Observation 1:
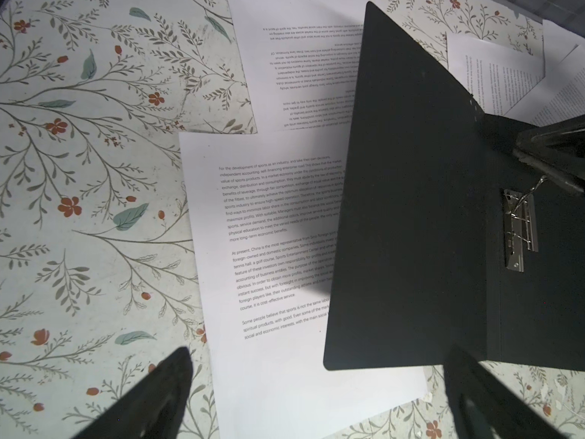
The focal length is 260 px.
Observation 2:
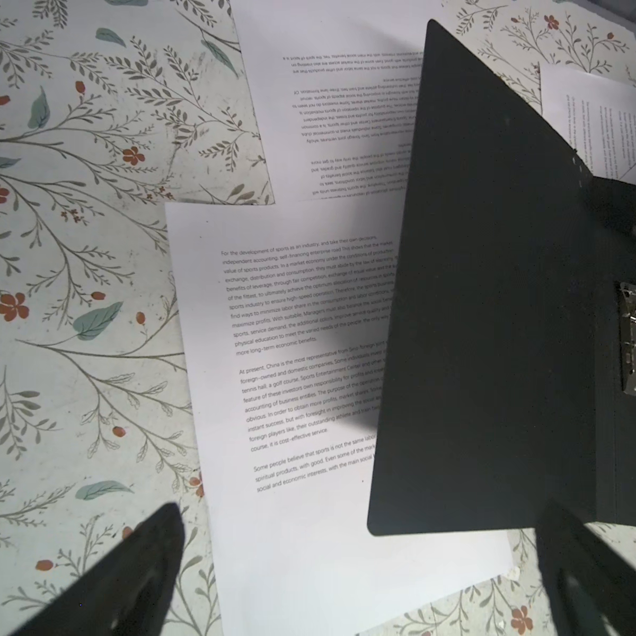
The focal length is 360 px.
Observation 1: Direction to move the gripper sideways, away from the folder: left.
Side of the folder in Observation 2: right.
